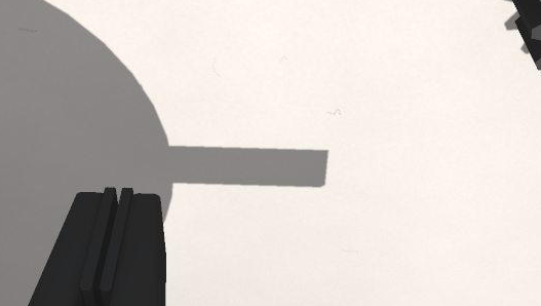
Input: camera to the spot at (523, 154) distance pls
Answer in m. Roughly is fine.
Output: about 0.17 m
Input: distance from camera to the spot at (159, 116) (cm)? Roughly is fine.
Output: about 16 cm
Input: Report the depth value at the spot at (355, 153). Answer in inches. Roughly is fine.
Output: about 7 in
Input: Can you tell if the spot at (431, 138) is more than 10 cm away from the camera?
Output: yes
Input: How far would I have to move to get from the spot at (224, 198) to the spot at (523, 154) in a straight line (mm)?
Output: about 72 mm
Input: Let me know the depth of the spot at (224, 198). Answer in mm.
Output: about 180 mm
